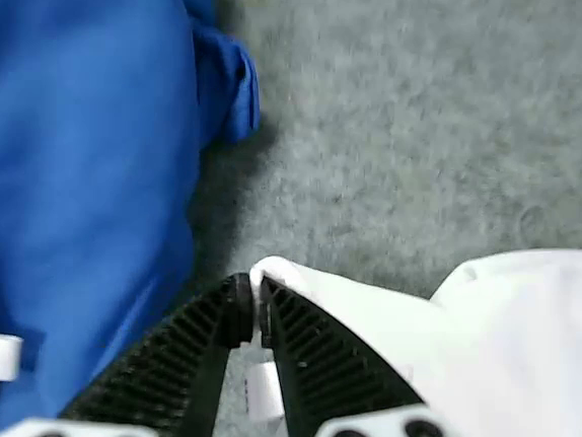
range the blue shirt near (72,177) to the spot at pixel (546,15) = 0.202 m
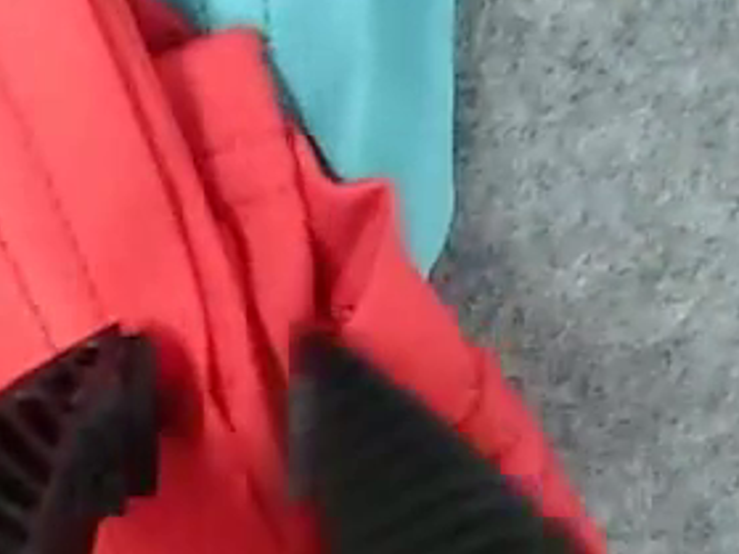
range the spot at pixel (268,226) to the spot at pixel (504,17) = 0.051 m
